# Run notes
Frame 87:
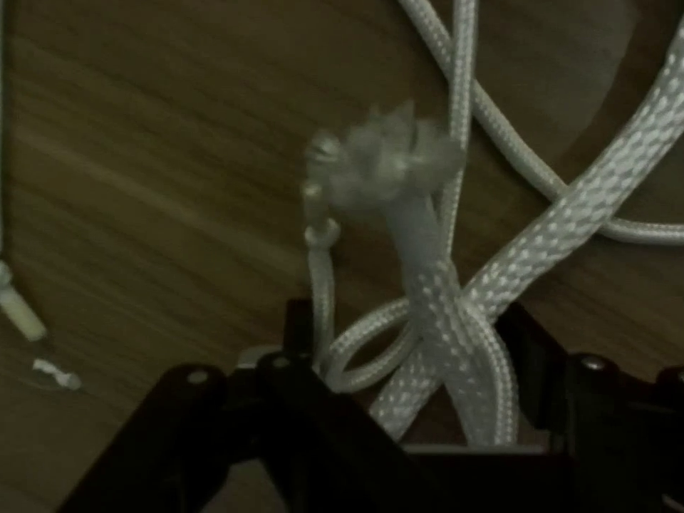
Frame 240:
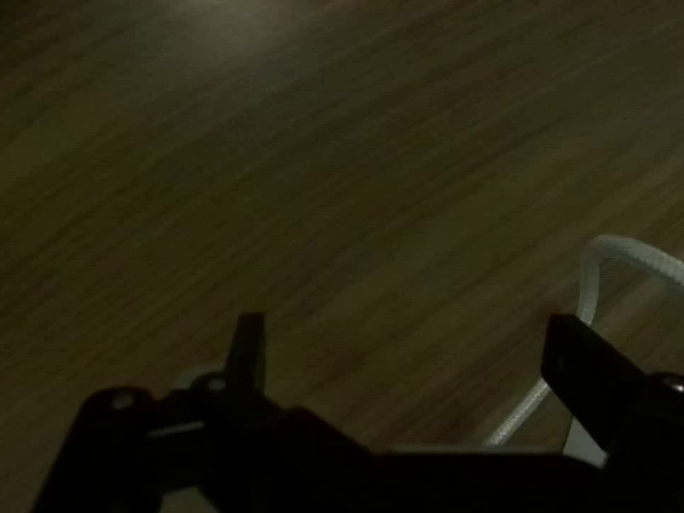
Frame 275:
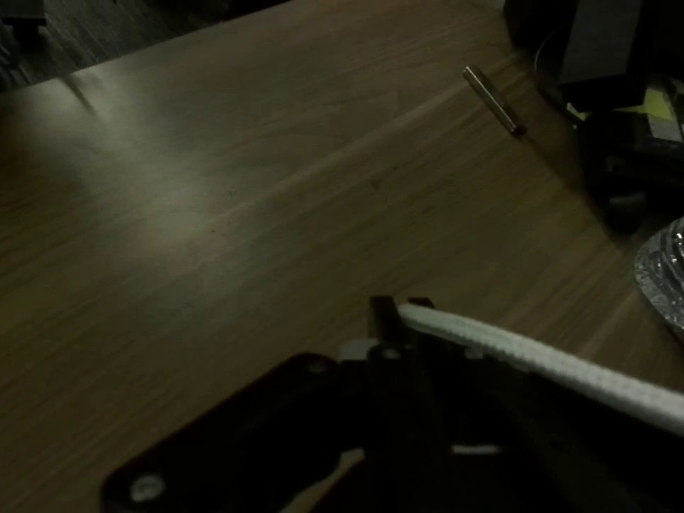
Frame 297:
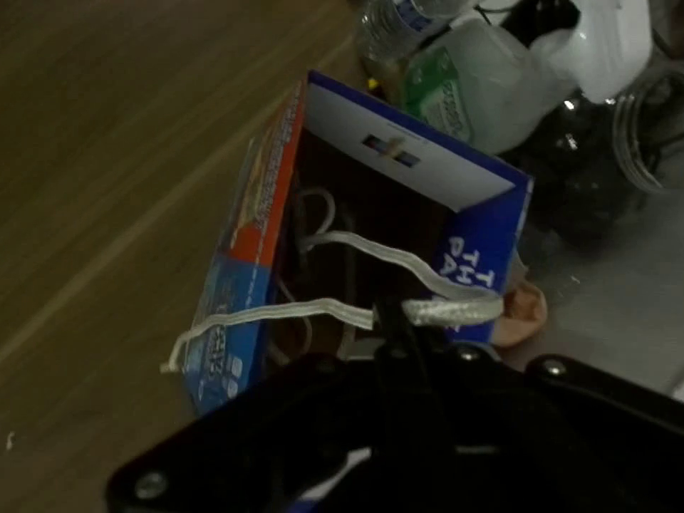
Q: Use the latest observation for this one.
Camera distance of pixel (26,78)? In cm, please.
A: 44.5 cm.
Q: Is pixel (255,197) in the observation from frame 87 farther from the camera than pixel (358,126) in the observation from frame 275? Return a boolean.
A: False
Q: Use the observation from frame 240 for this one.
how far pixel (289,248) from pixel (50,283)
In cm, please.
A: 8.1 cm.
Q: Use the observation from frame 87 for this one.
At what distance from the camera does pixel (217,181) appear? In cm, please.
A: 16.1 cm.
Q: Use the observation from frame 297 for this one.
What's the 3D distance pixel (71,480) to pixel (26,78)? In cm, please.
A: 38.0 cm.
